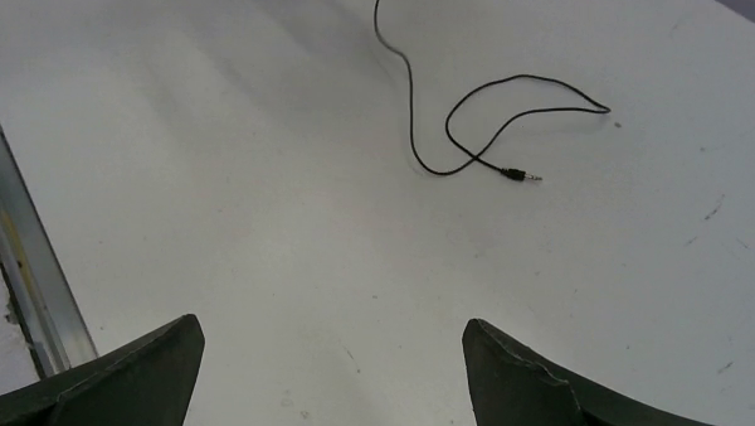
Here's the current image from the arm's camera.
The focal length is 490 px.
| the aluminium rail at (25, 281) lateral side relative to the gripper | left |
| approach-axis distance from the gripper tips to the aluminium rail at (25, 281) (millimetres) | 169 |
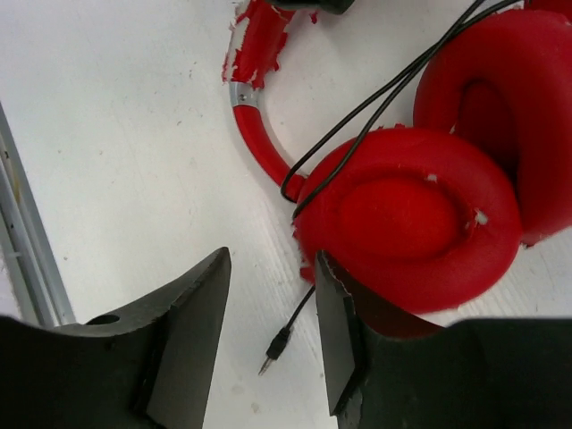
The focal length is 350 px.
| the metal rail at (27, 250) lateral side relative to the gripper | left |
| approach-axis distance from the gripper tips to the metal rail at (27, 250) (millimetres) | 70 |
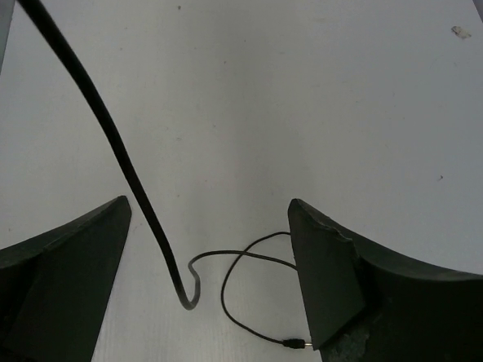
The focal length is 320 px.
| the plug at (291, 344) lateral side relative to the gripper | right |
